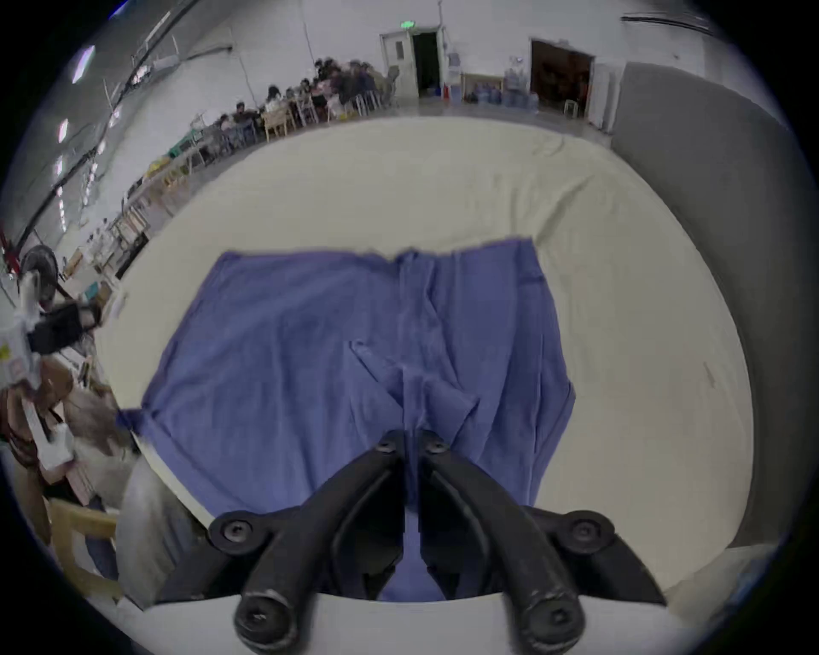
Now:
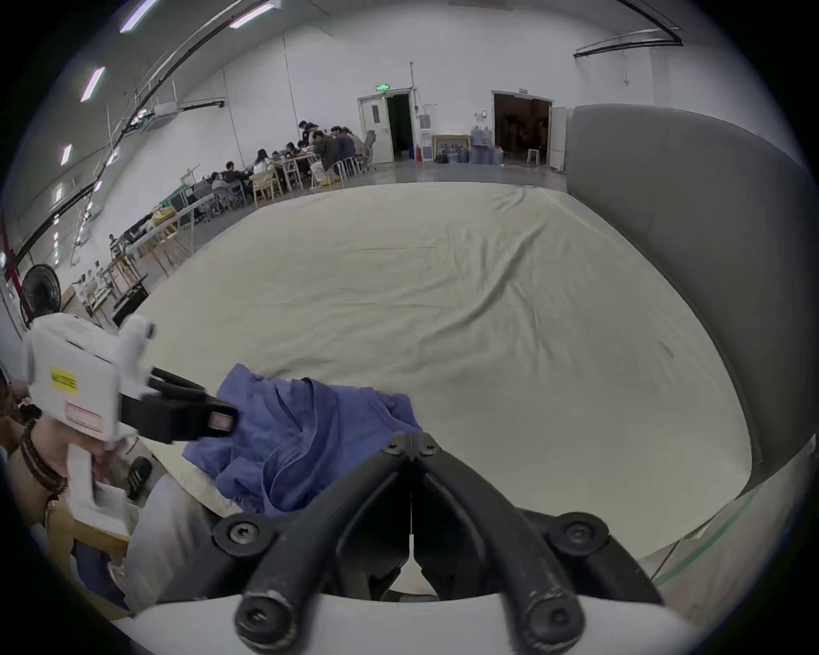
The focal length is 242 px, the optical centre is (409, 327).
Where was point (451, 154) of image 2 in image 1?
[481, 94]
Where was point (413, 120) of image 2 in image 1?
[441, 58]
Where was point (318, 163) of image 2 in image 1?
[334, 98]
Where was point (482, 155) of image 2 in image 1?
[516, 99]
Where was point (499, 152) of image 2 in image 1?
[534, 98]
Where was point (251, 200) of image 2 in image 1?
[263, 137]
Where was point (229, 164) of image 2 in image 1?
[240, 105]
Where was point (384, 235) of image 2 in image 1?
[391, 171]
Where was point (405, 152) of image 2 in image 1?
[431, 89]
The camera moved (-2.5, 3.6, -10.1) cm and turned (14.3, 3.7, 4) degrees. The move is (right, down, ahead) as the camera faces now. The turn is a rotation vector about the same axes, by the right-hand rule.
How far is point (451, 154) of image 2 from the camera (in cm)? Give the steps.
In image 1: (481, 94)
Lens distortion: too large to triangulate
Depth by eye ≈ 493.8 cm
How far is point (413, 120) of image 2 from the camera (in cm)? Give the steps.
In image 1: (441, 58)
Lens distortion: too large to triangulate
Depth by eye ≈ 481.3 cm
